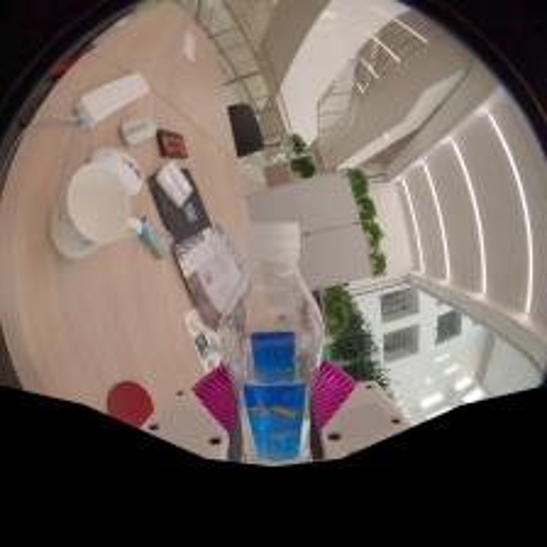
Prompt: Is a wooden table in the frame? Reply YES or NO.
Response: YES

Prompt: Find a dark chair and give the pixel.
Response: (245, 125)

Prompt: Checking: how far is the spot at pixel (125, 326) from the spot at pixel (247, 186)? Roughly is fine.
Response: 3.7 m

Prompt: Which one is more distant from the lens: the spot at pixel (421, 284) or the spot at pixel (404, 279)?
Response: the spot at pixel (404, 279)

